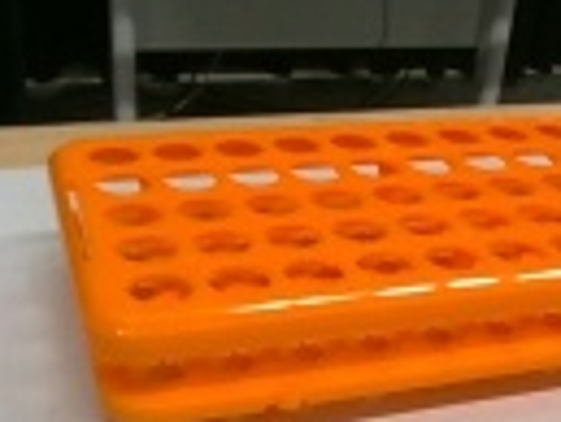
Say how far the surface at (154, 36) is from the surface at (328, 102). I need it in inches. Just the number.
22.4

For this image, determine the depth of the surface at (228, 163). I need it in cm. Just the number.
34.4

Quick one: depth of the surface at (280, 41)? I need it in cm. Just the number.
187.5

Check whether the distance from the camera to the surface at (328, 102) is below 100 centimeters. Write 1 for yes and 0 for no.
0

